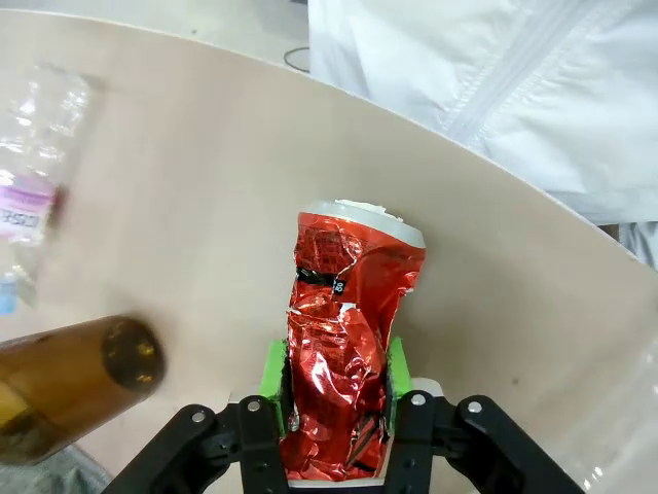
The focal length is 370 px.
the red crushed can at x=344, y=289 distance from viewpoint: 5.2 inches
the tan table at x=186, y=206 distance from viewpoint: 7.8 inches
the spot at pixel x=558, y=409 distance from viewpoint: 6.9 inches
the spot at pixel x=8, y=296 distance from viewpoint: 7.4 inches
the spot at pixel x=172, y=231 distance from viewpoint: 7.8 inches
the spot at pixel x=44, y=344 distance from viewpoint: 5.1 inches
